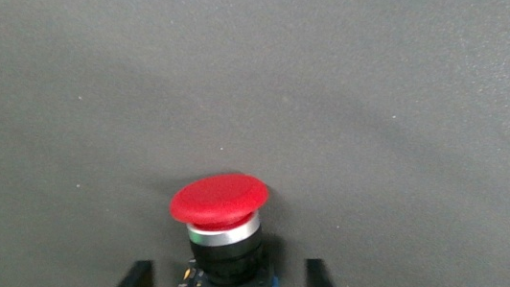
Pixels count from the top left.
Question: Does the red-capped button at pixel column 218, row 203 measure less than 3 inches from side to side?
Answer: yes

